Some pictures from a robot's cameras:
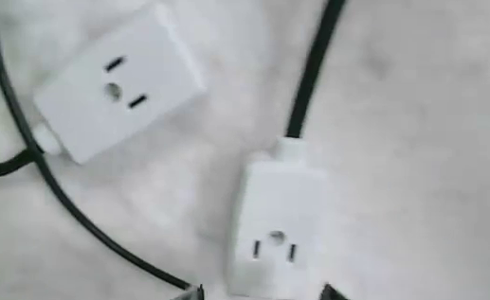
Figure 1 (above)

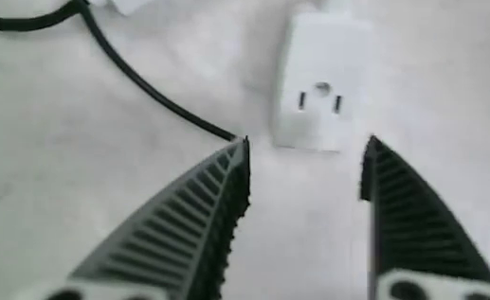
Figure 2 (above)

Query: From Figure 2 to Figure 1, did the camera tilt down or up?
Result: up
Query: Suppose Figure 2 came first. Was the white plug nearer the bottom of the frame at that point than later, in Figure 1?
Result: no
